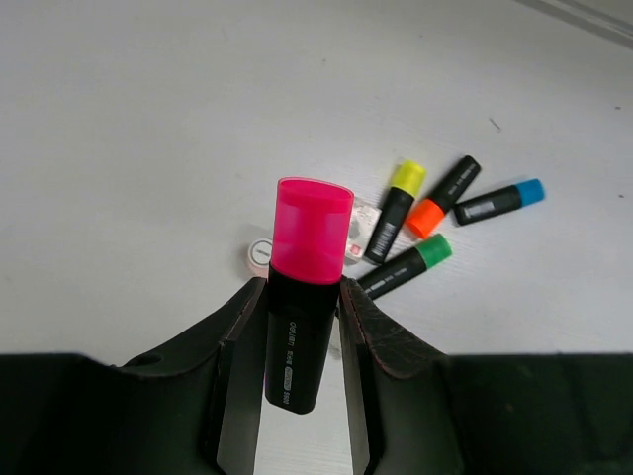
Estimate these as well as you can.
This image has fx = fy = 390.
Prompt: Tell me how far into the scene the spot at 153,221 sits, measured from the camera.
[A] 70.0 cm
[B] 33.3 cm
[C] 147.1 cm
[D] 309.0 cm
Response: B

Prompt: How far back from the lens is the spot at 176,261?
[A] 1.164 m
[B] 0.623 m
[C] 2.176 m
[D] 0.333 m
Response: D

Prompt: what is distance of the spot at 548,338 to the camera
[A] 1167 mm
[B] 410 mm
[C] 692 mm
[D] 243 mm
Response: B

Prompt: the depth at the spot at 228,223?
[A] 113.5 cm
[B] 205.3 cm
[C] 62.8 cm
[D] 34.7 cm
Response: D

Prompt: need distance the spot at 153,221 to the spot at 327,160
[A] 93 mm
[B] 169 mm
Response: B

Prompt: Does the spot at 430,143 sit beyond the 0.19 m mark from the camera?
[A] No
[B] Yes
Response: B

